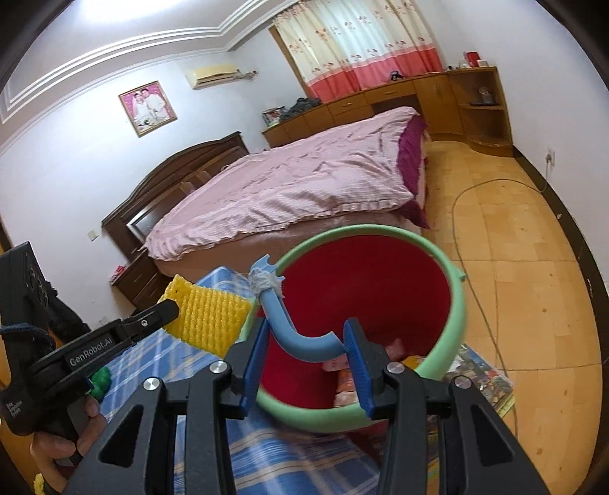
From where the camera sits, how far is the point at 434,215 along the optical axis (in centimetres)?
118.5

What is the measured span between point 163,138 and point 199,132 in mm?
503

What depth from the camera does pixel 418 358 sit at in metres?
0.311

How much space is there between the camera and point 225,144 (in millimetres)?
2608

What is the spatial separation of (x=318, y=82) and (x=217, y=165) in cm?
173.6

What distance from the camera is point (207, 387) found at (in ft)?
0.216

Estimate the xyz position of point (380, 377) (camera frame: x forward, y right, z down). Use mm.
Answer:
(74, 27, 40)

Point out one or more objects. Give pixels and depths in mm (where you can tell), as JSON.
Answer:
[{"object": "net", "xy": [213, 320]}, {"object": "printed sheet", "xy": [483, 377], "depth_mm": 269}, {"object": "cable", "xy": [466, 273]}]

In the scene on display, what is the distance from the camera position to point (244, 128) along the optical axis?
2.884 metres

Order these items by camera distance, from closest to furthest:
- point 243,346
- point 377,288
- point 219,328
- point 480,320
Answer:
1. point 243,346
2. point 219,328
3. point 377,288
4. point 480,320

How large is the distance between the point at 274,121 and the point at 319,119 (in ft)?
2.800

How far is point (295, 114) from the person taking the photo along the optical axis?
8.984 ft

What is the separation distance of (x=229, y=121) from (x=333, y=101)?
4.671ft

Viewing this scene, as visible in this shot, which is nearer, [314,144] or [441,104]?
[314,144]

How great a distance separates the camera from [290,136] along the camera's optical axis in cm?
301.0

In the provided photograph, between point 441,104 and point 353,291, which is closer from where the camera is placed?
point 353,291

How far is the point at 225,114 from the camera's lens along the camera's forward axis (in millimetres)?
2605

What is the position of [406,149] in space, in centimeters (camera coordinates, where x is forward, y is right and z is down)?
(90.4, 46.0, -52.6)
